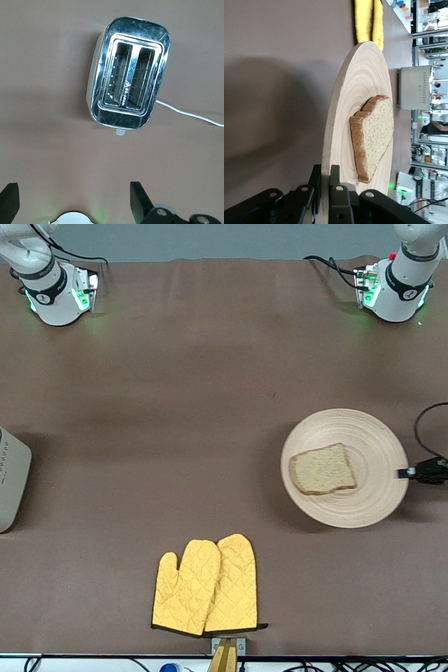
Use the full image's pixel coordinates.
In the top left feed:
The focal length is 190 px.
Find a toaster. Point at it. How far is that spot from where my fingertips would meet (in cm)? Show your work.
Where the fingertips would meet: at (74, 185), depth ≈ 16.4 cm
Toaster: at (130, 79), depth ≈ 43.2 cm
Forward = object depth − fingertip depth = 43.2 − 16.4 = 26.8 cm
Right of the fingertips ≈ 10.9 cm
Down from the fingertips ≈ -14.5 cm
Distance = √(forward² + right² + down²) = √(26.8² + 10.9² + (-14.5)²) = 32.4 cm
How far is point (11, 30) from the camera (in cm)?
55.3
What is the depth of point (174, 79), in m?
0.617
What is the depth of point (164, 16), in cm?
56.7
